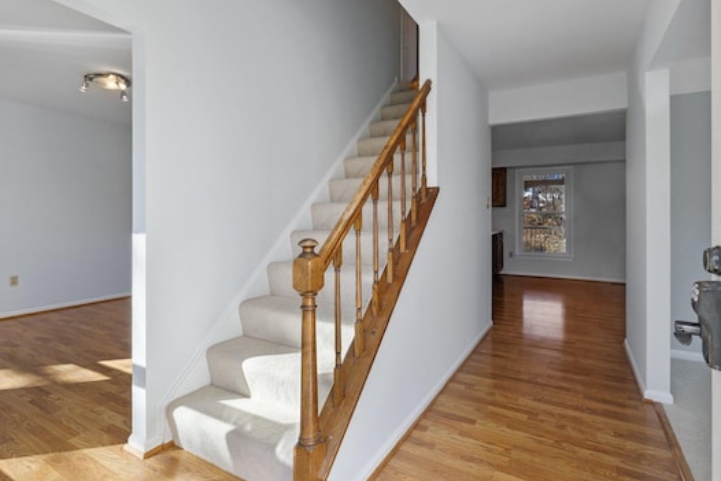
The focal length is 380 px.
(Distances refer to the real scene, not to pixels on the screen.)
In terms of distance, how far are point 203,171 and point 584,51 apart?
2.73 meters

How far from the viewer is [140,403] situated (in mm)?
1869

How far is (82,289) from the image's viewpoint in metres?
5.00

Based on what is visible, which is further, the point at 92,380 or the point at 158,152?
the point at 92,380

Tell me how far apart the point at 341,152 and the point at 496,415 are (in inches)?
90.2

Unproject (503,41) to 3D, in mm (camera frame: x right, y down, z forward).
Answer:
(1003, -1387, 2514)

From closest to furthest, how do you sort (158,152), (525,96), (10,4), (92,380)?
(158,152) < (10,4) < (92,380) < (525,96)

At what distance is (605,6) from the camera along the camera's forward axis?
2.04 meters

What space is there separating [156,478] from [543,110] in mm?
3746

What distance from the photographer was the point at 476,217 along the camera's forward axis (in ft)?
10.7

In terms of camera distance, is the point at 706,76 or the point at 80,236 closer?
the point at 706,76

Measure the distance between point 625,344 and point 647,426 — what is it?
1361 millimetres

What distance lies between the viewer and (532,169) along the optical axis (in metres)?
7.01

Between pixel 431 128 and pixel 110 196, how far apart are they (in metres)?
4.82

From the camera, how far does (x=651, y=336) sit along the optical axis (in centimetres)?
224

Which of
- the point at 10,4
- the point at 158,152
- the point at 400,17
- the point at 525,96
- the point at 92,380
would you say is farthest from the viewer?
the point at 400,17

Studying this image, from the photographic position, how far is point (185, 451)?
1.89 m

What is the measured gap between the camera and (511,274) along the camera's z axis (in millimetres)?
7322

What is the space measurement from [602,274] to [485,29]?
5.72 m

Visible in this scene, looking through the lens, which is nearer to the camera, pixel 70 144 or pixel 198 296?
pixel 198 296

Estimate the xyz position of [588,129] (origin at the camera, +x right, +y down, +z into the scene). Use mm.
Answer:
(3266, -1589, 5130)

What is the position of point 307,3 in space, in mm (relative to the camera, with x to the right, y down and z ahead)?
(-405, -1858, 2896)

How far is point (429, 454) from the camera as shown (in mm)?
1853
